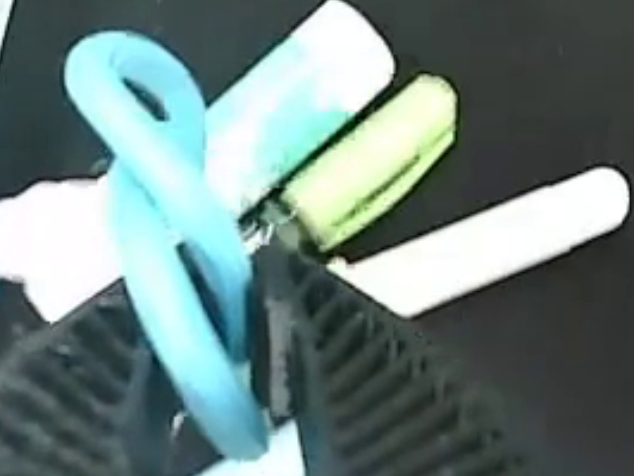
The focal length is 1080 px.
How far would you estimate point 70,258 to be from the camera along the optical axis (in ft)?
0.69

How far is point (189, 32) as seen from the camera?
21.8cm

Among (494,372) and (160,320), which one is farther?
(494,372)

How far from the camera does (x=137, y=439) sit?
10.5 cm

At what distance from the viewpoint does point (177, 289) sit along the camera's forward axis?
0.384ft

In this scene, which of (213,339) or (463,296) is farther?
(463,296)

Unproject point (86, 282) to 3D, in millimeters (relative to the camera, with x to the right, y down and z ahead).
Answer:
(-44, 8, 209)

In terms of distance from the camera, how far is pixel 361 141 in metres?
0.22

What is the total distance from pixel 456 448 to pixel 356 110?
125mm

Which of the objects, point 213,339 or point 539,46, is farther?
point 539,46

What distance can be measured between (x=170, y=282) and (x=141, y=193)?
1.2 cm

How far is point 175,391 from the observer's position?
0.389ft

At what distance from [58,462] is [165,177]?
35 millimetres

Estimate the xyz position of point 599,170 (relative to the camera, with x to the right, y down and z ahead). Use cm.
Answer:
(6.0, -1.4, 23.0)

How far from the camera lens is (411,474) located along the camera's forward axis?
0.10m

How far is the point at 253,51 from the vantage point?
220 mm

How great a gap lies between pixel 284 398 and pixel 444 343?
0.11 meters

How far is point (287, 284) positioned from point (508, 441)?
0.113 ft

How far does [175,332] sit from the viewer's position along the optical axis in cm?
11.5

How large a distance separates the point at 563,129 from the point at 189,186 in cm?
12.9

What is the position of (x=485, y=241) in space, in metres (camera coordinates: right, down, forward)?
(0.034, 0.001, 0.223)
